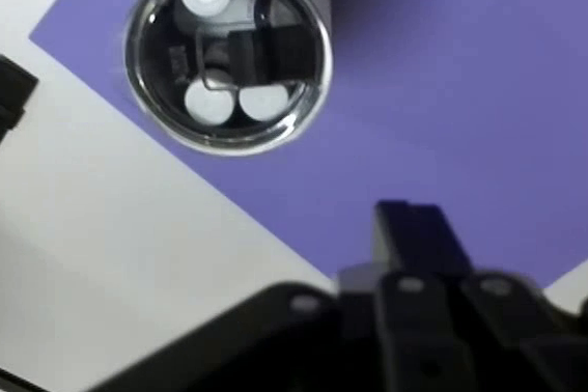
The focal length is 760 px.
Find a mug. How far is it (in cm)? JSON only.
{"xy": [231, 11], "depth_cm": 31.1}
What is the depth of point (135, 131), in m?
0.437
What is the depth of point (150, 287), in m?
0.493
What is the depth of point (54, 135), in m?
0.442
